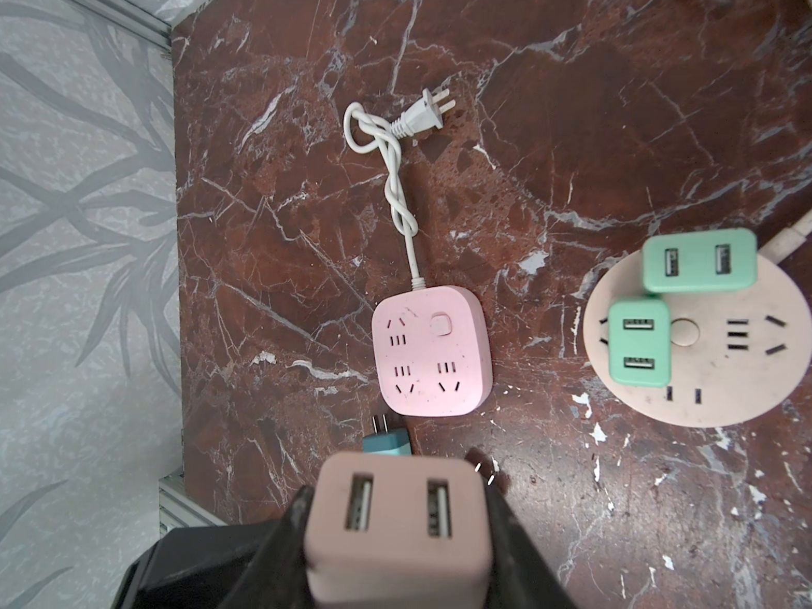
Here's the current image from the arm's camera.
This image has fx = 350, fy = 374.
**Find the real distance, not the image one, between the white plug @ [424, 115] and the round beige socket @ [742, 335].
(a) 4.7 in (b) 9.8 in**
(b) 9.8 in

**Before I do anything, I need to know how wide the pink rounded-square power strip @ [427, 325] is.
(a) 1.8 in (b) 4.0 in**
(b) 4.0 in

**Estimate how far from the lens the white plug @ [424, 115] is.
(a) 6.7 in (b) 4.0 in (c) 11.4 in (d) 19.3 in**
(c) 11.4 in

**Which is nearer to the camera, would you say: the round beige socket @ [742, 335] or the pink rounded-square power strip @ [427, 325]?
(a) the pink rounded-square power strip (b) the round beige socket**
(b) the round beige socket

